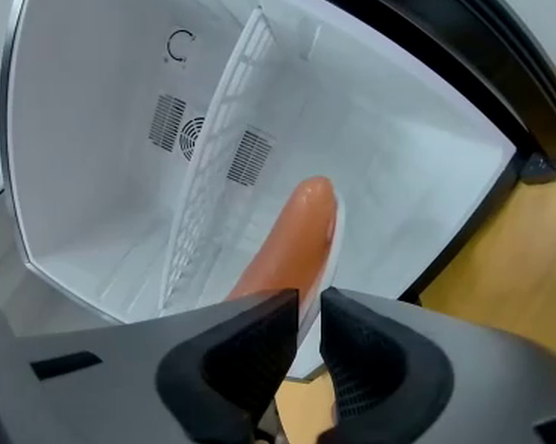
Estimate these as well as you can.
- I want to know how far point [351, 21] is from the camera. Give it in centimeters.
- 8.9 centimetres
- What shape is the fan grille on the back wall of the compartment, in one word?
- Round
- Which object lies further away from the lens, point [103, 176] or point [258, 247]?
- Point [258, 247]
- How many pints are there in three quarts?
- Six pints
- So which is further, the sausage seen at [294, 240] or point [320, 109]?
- Point [320, 109]
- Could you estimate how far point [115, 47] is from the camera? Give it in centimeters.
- 20.3 centimetres
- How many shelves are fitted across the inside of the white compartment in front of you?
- There is one shelf.
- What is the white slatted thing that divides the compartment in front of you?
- It is a wire shelf.
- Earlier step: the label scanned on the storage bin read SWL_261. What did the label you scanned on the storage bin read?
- SWL_261
